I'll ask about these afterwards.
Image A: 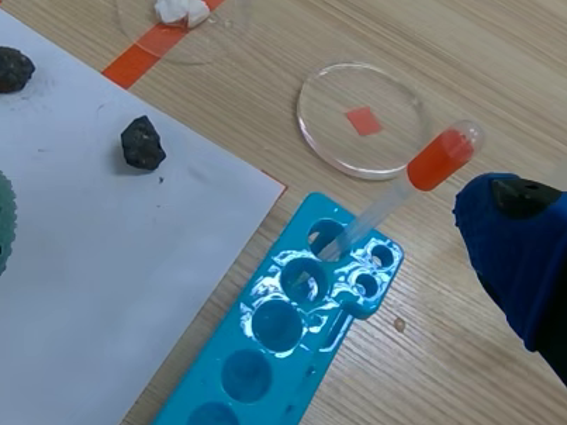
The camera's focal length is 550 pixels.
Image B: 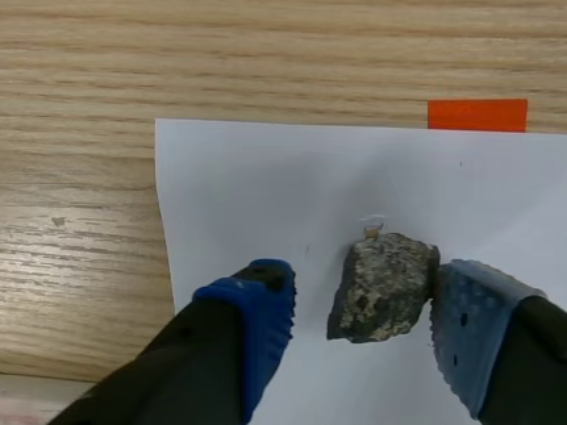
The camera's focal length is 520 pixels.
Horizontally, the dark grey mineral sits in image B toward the right.
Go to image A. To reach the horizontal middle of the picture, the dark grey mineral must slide right.
